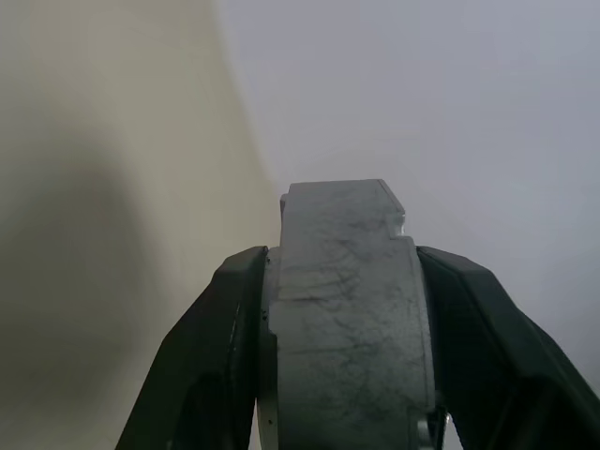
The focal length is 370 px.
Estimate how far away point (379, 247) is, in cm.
7.8
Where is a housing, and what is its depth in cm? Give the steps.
Position in the image: (347, 309)
Endpoints: (269, 323), (426, 310)
Span in the image = √((426 - 269)² + (323 - 310)²) = 158 px
Real span ≈ 2.9 cm
Distance from the camera = focal length · real span / span in the image = 370 · 2.9 / 158 = 6.8 cm
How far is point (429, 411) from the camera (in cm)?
6.2
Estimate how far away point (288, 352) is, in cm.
6.5
